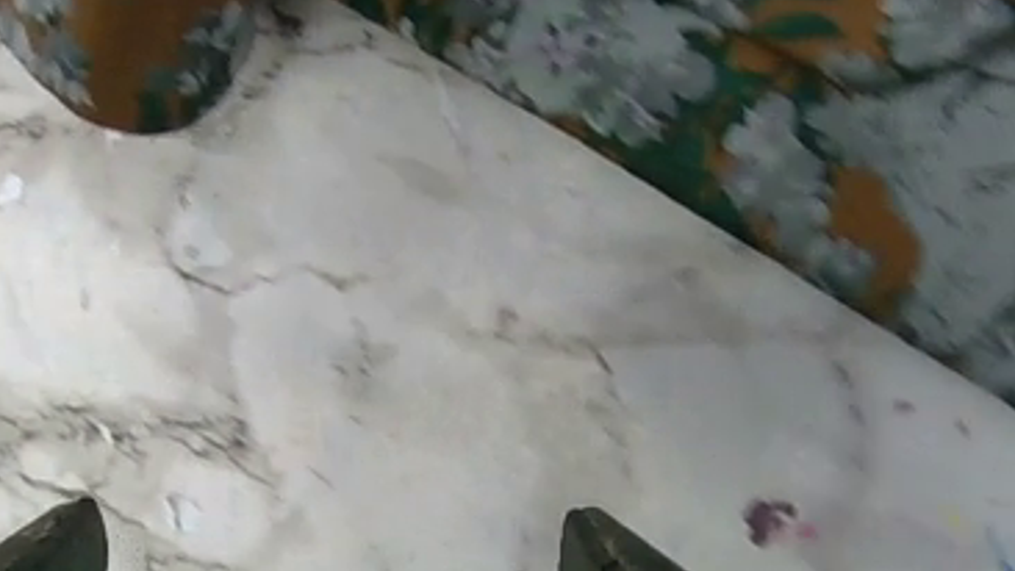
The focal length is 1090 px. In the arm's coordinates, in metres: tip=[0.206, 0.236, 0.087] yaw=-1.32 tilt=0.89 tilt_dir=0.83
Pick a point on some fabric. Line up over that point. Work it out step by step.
Fabric: pixel (905, 15)
Where the gripper would land: (558, 439)
Offset right in the image: about 0.060 m
Offset up in the image: about 0.069 m
Image right, in the arm's axes = (cos(yaw), sin(yaw)) = (cos(-1.32), sin(-1.32)) = (0.248, -0.969)
Image up, in the arm's axes = (-sin(yaw), cos(yaw)) = (0.969, 0.248)
Move = offset right * image right + offset up * image up = 0.060 * (0.248, -0.969) + 0.069 * (0.969, 0.248) = (0.082, -0.041) m
Target = tip + move = (0.206, 0.236) + (0.082, -0.041) = (0.288, 0.195) m
Length of the move = sqrt(0.082^2 + (-0.041)^2) = 0.092 m
Lined up before moving (within 0.02 m)? 0.092 >= 0.02, so no
